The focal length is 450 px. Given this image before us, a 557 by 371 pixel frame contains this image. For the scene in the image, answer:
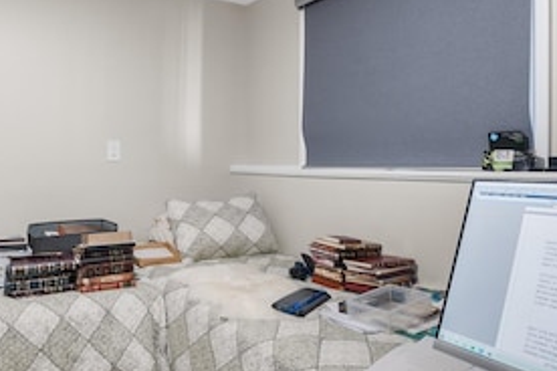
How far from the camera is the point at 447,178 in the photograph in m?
1.97

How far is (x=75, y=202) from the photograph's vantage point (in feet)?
8.01

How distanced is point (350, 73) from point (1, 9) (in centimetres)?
191

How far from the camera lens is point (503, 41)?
1.85 meters

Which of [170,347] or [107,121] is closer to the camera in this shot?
[170,347]

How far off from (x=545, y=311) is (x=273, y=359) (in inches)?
31.1

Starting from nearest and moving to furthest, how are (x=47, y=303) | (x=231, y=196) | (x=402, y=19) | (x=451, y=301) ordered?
(x=451, y=301) → (x=47, y=303) → (x=402, y=19) → (x=231, y=196)

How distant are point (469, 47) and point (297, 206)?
121 centimetres

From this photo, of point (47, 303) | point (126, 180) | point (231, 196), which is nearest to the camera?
point (47, 303)

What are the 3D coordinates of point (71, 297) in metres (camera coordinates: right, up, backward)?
(-0.88, -0.46, -1.75)

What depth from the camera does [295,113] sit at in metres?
2.76

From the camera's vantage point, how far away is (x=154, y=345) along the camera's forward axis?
1887mm

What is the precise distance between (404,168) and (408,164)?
3 centimetres

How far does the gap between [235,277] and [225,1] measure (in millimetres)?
1945

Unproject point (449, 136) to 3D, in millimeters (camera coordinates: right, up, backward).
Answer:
(670, 216, -2021)

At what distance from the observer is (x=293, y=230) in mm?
2739

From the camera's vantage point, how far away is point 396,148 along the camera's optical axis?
2.24 m

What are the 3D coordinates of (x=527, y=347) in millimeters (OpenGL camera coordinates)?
(424, -286, -914)

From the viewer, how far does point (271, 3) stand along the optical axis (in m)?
2.92

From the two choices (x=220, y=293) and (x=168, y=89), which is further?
(x=168, y=89)

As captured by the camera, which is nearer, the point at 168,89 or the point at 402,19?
the point at 402,19

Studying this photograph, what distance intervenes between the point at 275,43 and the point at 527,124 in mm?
1600

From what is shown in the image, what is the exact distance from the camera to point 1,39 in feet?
7.00
